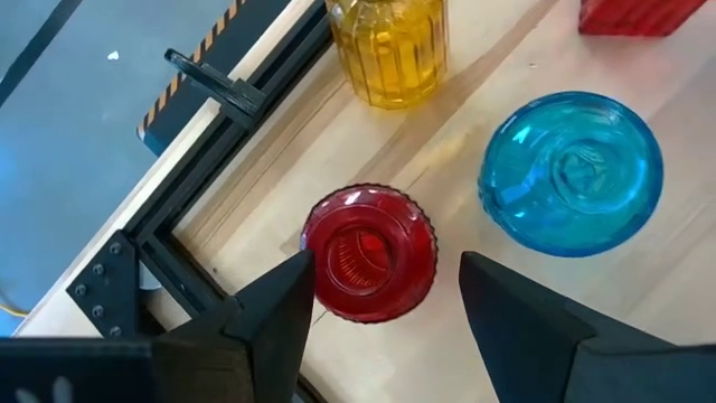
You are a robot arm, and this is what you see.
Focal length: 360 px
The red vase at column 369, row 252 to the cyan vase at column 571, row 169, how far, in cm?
8.8 centimeters
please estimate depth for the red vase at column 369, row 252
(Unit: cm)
10.6 centimeters
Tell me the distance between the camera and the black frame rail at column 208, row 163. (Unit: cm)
24.9 centimeters
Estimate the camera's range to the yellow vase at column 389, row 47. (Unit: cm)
16.4 centimeters
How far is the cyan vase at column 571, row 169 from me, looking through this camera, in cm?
13.7 centimeters
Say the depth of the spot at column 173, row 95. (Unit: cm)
121.6 centimeters
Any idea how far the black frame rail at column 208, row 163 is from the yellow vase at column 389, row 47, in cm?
15.2 centimeters
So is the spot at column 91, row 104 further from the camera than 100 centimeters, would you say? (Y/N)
Y
